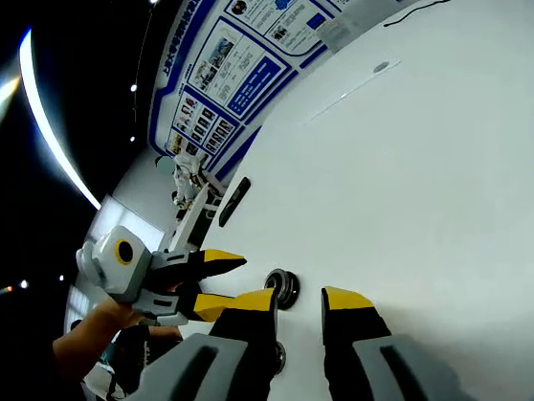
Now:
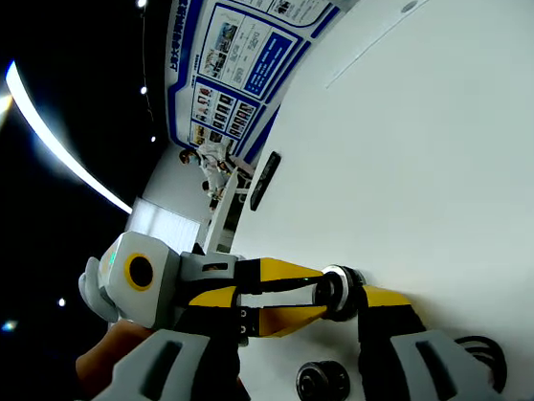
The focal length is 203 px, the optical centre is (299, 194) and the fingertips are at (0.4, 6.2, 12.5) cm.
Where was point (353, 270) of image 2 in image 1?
[294, 272]
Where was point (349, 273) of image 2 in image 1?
[291, 273]
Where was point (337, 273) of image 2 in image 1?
[282, 272]
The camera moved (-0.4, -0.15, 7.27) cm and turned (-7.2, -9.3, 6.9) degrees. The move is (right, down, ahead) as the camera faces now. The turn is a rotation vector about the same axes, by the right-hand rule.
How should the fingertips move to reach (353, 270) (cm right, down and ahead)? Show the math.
Same point in image 1: (294, 272)
Lens distortion: small
Without the rotation = (294, 272) rotated by (7.2, 9.3, -6.9) degrees = (334, 243)
Shift in y = 243 - 270 = -27 px
Pixels from centre = 243 - 194 = 49 px
Depth = (focal length * move down - pixels from centre * move ahead) / shift = (203 * (-0.15) - 49 * 7.27) / (-27) = (-30.45 - 356.23) / (-27) = -386.68 / (-27) = 14.3 cm
Right of the camera ≈ 4.1 cm
Down from the camera ≈ 5.8 cm
From the fingertips = (right, down, depth) - fingertips = (4.1, 5.8, 14.3) - (0.4, 6.2, 12.5) = (3.7, -0.4, 1.8) cm
Between the fingers? no
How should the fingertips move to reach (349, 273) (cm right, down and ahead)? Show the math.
Same point in image 1: (291, 273)
Lens distortion: small
Without the rotation = (291, 273) rotated by (7.2, 9.3, -6.9) degrees = (332, 244)
Shift in y = 244 - 273 = -29 px
Pixels from centre = 244 - 194 = 50 px
Depth = (focal length * move down - pixels from centre * move ahead) / shift = (203 * (-0.15) - 50 * 7.27) / (-29) = (-30.45 - 363.5) / (-29) = -393.95 / (-29) = 13.6 cm
Right of the camera ≈ 3.6 cm
Down from the camera ≈ 5.7 cm
From the fingertips = (right, down, depth) - fingertips = (3.6, 5.7, 13.6) - (0.4, 6.2, 12.5) = (3.2, -0.5, 1.1) cm
Between the fingers? maybe
